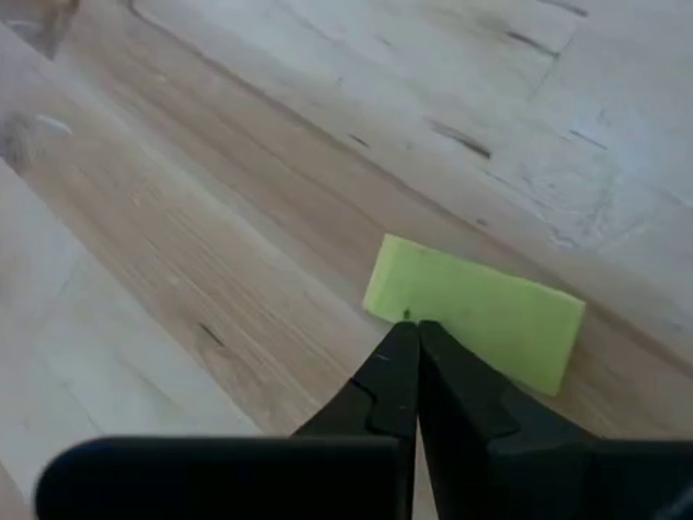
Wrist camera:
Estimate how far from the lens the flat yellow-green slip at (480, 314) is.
Around 105 mm.
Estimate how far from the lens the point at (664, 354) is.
Around 92 mm.
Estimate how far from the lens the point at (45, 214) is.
Around 180 mm.
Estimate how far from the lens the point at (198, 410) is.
Around 143 mm.
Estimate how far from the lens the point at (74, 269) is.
Around 171 mm.
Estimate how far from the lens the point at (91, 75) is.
Around 173 mm.
